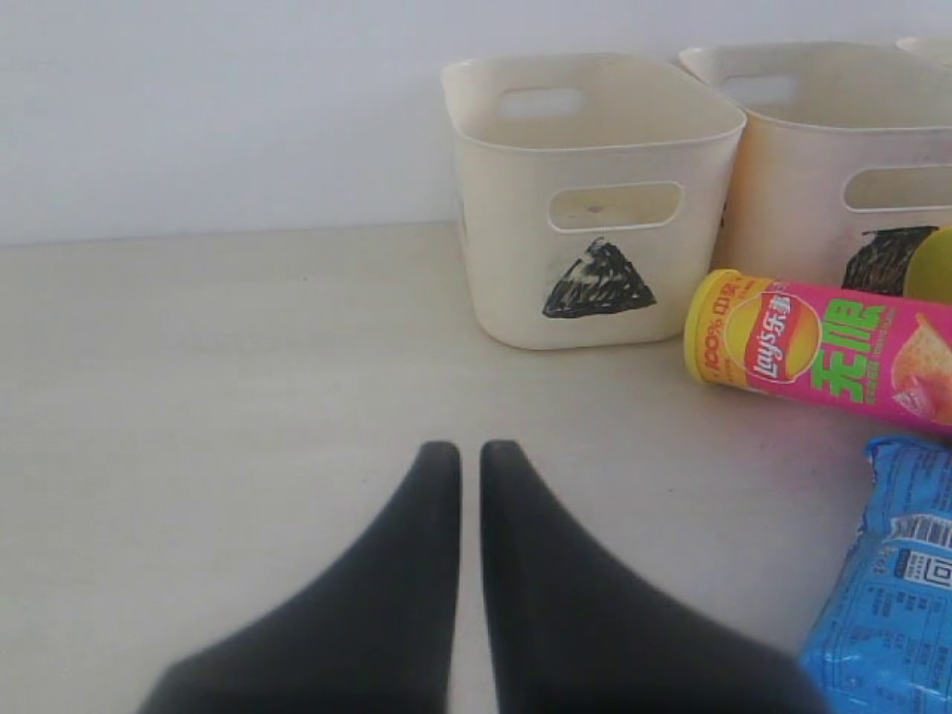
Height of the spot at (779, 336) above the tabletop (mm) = 76
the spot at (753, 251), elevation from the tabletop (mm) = 58
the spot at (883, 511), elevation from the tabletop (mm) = 54
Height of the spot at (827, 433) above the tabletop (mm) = 0
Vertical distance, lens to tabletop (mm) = 272
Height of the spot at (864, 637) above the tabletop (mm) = 55
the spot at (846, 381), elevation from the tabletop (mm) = 70
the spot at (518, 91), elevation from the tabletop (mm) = 118
